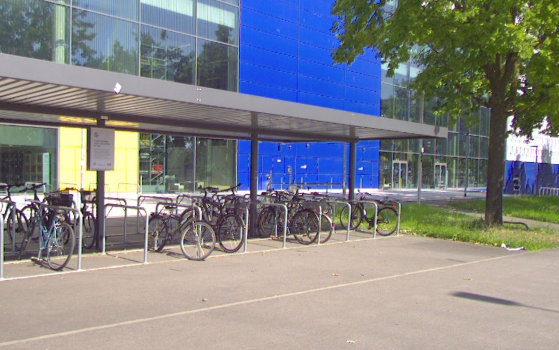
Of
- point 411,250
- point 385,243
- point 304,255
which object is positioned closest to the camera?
point 304,255

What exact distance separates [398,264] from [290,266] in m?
2.09

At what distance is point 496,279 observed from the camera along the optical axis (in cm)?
925

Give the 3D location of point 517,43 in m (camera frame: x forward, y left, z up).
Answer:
(13.75, -5.05, 2.75)

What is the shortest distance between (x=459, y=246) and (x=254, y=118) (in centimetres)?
547

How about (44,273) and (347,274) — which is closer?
(44,273)

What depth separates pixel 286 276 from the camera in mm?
8192

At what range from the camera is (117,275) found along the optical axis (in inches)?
290

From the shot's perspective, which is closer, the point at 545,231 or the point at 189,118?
the point at 189,118

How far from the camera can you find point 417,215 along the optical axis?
800 inches

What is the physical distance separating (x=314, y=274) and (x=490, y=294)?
225 cm

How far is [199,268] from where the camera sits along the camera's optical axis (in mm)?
8335

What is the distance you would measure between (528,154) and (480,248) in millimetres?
65594

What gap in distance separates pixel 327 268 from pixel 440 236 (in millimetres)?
6951

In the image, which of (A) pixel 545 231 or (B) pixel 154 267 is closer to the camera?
(B) pixel 154 267

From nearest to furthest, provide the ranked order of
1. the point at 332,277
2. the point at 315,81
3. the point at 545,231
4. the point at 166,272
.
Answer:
the point at 166,272
the point at 332,277
the point at 545,231
the point at 315,81

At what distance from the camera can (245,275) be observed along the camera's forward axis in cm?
790

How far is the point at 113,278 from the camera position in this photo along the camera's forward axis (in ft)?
23.3

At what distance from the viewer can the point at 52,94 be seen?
25.2ft

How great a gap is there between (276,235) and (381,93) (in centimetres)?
3494

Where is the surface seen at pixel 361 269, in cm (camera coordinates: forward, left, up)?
(943, -126, -145)

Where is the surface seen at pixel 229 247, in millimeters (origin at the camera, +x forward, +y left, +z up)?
(10860, 974, -1333)

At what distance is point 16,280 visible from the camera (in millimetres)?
6661
